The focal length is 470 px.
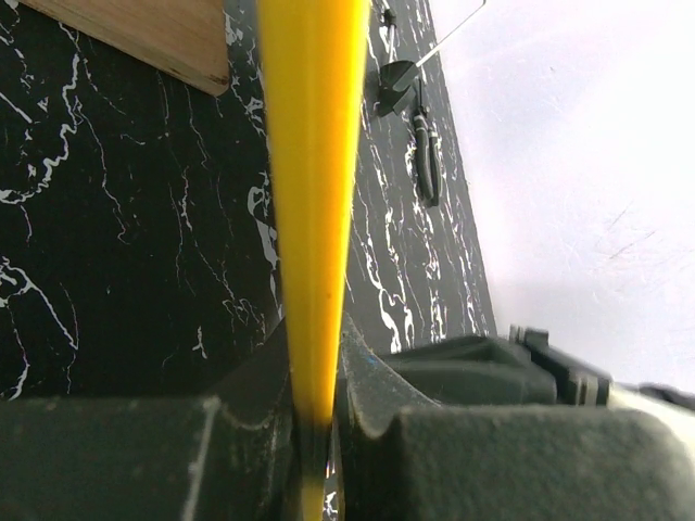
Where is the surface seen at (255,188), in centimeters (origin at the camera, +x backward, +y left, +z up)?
(-28.8, 5.7, 4.4)

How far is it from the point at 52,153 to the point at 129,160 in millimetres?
36

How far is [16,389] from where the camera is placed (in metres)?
0.153

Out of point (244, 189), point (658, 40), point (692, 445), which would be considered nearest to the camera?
point (692, 445)

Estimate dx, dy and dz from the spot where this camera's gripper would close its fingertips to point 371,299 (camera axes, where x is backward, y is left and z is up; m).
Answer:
(-0.249, -0.030, -0.013)

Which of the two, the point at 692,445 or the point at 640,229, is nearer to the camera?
the point at 692,445

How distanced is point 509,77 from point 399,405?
0.808m

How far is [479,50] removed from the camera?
79.5 cm

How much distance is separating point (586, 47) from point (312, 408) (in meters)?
0.809

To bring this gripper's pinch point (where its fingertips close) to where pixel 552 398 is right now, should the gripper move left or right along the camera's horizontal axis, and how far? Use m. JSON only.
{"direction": "right", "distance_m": 0.083}

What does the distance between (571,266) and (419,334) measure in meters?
0.396

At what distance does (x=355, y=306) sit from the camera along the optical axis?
1.211 feet

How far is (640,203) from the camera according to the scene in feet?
2.297

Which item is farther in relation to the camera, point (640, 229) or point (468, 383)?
point (640, 229)

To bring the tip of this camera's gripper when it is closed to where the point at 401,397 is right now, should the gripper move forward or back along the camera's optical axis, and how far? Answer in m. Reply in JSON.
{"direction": "back", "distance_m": 0.068}

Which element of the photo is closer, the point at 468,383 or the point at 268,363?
the point at 268,363

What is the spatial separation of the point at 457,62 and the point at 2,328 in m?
0.813

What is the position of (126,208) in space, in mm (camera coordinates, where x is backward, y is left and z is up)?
(-205, 99, 23)

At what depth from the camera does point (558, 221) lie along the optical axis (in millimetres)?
753

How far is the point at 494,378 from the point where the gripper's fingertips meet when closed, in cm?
7.4

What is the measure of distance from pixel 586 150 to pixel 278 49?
79.2 centimetres

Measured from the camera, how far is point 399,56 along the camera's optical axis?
1.901 ft

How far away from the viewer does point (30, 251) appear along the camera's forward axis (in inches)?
6.52

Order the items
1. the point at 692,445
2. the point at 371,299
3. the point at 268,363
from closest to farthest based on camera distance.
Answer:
1. the point at 268,363
2. the point at 692,445
3. the point at 371,299

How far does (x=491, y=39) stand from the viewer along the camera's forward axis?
785 millimetres

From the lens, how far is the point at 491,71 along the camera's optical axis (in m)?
0.787

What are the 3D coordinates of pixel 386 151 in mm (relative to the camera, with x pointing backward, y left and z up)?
(-486, -39, 112)
